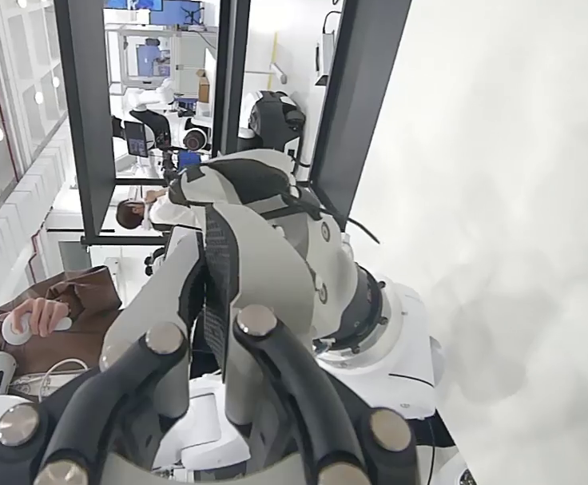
Query: Estimate the camera's range to the spot at pixel [411, 172]. [centimetres] Just the number.
Result: 43.5
Query: Distance of the spot at pixel [18, 83] from the lens (centimetres)? Just the number.
Result: 381.9
Query: Guess how far the spot at pixel [439, 99] is from the lens. [centimetres] Just the number.
Result: 38.0
Query: How far does the spot at pixel [39, 186] lie from the point of view of this shot (centimetres)? Just the number.
Result: 403.6
Query: Depth-wise, which is further back, the spot at pixel [344, 89] or the spot at pixel [486, 73]?
Result: spot at pixel [344, 89]
Query: Measure how far the spot at pixel [18, 83] and the spot at pixel [439, 99] are from each other. [centimetres] Just the number.
Result: 504.8
Query: Can you tell how far the spot at pixel [502, 327] is from the camera (centimetres)? Just the number.
Result: 33.2
Query: need distance the spot at pixel [39, 186] to the spot at pixel [502, 327]
[centimetres] Just the number.
Result: 487.3
